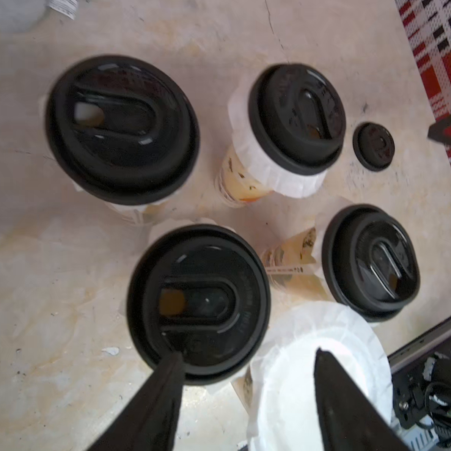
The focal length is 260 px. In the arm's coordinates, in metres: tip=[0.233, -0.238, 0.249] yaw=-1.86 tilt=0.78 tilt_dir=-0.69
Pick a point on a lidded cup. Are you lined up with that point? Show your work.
Lidded cup: pixel (199, 303)
Going straight down, the gripper lands at: (213, 339)
Gap right in the picture ~ -0.007 m
Gap up in the picture ~ 0.018 m
Picture right, in the arm's axes = (cos(yaw), sin(yaw)) = (cos(-1.86), sin(-1.86)) = (-0.285, -0.958)
Picture up, in the arm's axes = (-sin(yaw), cos(yaw)) = (0.958, -0.285)
Move = gap right * picture right + gap up * picture up = -0.007 * (-0.285, -0.958) + 0.018 * (0.958, -0.285) = (0.019, 0.002) m
New position = tip + move = (0.233, -0.238) + (0.019, 0.002) = (0.252, -0.236) m
Length of the move = sqrt(0.019**2 + 0.002**2) = 0.019 m
Lined up (within 0.02 m)? 0.019 < 0.02, so yes
